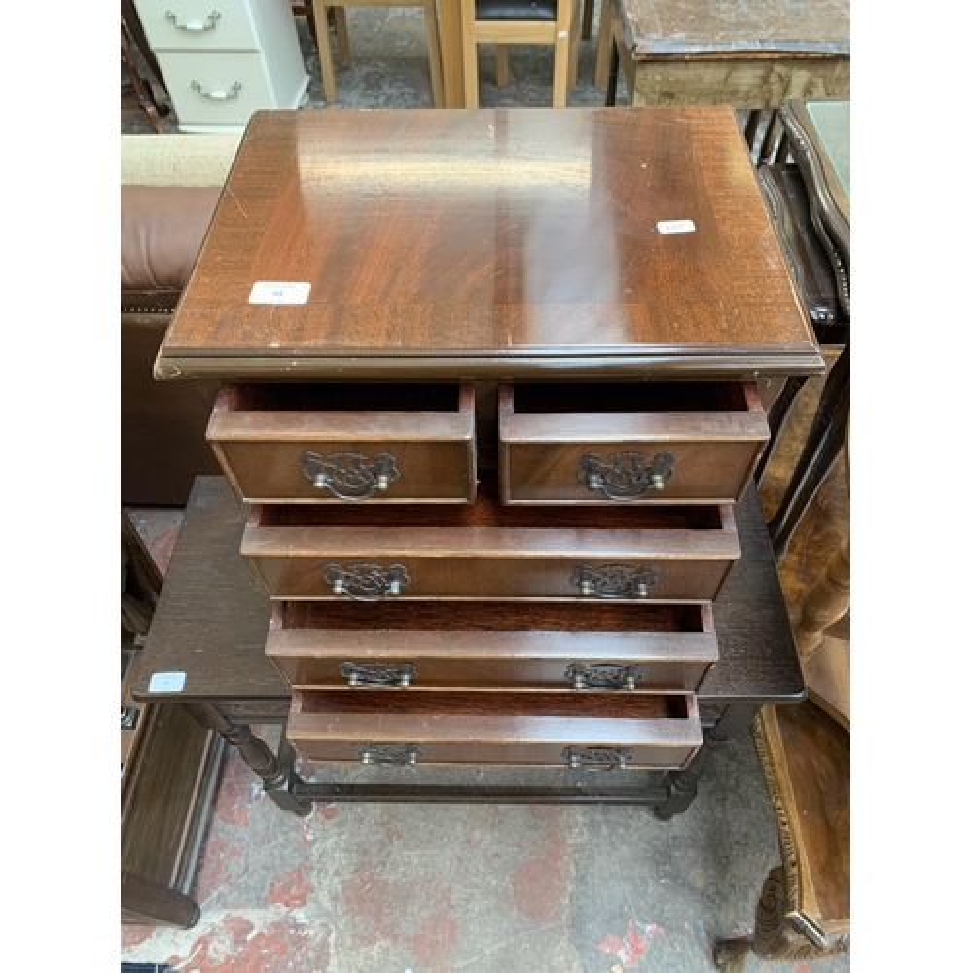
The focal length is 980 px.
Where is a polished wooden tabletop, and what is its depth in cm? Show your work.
Position in the image: (489, 253)
Edges: (203, 253), (775, 248)
Size in the image = √((775 - 203)² + (253 - 248)²) = 572 px
Physical size ≈ 49.6 cm
Distance from the camera = focal length · physical size / size in the image = 980 · 49.6 / 572 = 85.0 cm
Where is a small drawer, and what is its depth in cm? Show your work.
Position in the image: (491, 553)
Edges: (242, 549), (736, 553)
Size in the image = √((736 - 242)² + (553 - 549)²) = 494 px
Physical size ≈ 45.5 cm
Distance from the camera = focal length · physical size / size in the image = 980 · 45.5 / 494 = 90.3 cm
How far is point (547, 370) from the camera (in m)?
0.783
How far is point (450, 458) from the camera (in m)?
0.814
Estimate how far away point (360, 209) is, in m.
0.891
